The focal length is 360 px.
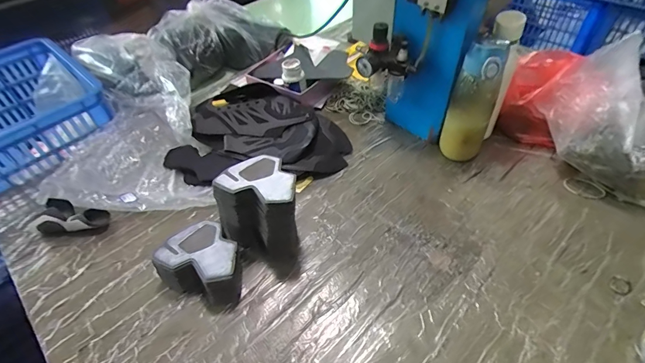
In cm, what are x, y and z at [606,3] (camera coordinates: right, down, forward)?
(134.0, -83.9, 169.5)

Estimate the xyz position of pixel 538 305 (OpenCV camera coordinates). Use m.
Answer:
(0.314, 0.180, 0.522)

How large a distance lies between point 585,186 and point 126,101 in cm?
97.6

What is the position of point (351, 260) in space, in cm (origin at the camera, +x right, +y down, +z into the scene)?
(4.7, 12.9, 58.4)

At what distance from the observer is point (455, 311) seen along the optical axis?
0.524 m

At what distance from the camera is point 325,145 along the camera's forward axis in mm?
736

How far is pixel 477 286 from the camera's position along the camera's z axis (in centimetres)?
54.8

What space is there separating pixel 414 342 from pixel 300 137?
1.364ft

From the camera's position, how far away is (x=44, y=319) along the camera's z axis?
51.9cm

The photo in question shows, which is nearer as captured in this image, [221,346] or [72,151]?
[221,346]

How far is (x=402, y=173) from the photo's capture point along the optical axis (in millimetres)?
716

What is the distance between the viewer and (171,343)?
19.63 inches

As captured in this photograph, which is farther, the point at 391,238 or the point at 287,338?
the point at 391,238

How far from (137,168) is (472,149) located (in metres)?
0.665

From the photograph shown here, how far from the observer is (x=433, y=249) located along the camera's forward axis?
597 millimetres

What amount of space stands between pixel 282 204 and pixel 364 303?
195 millimetres

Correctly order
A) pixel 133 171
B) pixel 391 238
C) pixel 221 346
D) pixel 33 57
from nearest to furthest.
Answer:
pixel 221 346
pixel 391 238
pixel 133 171
pixel 33 57

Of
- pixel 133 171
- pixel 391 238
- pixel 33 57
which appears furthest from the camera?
pixel 33 57

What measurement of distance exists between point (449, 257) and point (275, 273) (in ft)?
0.924

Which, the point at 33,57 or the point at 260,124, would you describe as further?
the point at 33,57

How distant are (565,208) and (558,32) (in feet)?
5.988

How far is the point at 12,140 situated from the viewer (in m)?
0.673

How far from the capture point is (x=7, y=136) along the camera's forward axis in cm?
66.6
